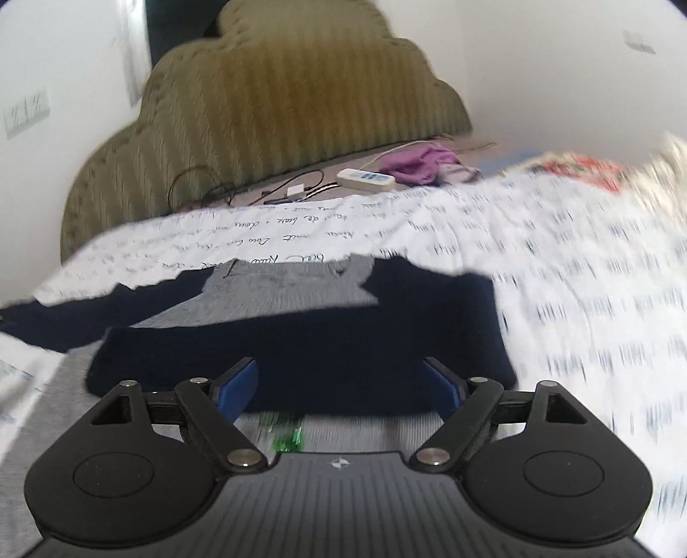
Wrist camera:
extra camera distance the purple cloth at (418, 162) compared to the spot at (222, 296) ... 0.452 m
est. distance the olive cloud-shaped headboard at (274, 107) to the purple cloth at (418, 162) ... 0.552 m
the white remote at (364, 177) vs the olive cloud-shaped headboard at (274, 107) nearer camera ... the white remote
depth reading for the spot at (240, 234) ... 0.496 m
depth reading for the spot at (609, 351) ... 0.185 m
3D distance between the spot at (348, 193) and the spot at (425, 76) ... 1.119 m
distance from camera to the spot at (485, 85) ... 1.506 m
camera-to-spot at (425, 76) distance ... 1.348 m
